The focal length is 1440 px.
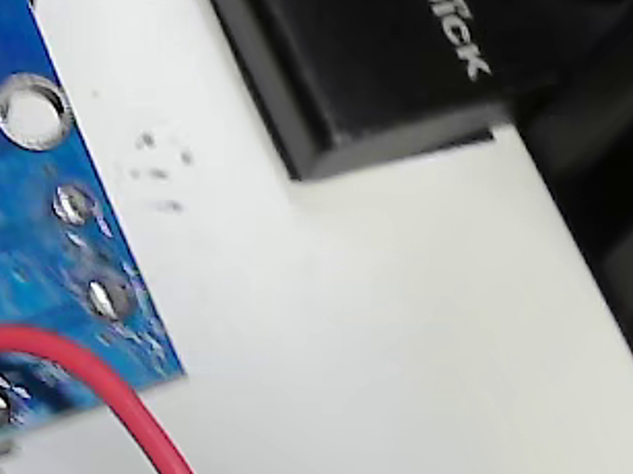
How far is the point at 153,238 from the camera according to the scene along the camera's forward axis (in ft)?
0.721

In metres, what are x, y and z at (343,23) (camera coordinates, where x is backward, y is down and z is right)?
(-0.232, -0.035, 0.004)

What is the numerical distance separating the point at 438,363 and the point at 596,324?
0.033m

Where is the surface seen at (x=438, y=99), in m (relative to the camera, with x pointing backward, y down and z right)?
(-0.232, -0.022, 0.020)

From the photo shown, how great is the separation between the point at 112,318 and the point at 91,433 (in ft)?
0.236

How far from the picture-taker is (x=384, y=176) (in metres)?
0.241

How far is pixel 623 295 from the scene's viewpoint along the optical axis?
9.67 inches

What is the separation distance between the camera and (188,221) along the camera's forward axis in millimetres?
224

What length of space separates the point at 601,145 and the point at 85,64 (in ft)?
0.288

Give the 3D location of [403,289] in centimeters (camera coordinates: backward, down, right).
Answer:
(-23.2, 0.9, 1.4)

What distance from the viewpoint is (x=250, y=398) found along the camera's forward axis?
21.4cm

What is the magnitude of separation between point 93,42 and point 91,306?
106 mm

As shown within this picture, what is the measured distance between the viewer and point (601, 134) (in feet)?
0.784

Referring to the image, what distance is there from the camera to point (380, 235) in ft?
0.772

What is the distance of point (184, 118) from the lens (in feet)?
0.761

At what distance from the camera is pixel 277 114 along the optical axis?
0.232m

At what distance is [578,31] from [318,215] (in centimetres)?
5.9
